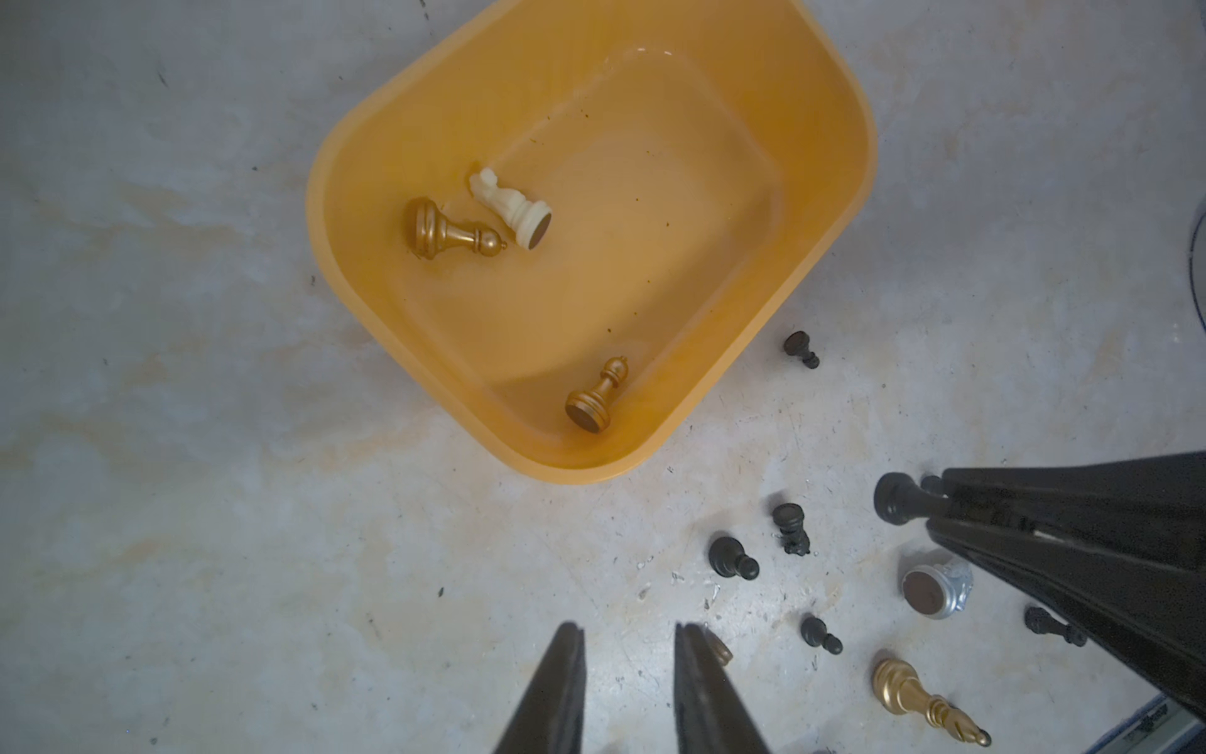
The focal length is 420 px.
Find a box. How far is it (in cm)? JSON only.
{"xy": [391, 111], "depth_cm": 16.0}
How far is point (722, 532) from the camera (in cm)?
24.4
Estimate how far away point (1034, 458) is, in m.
0.307
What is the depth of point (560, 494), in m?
0.223
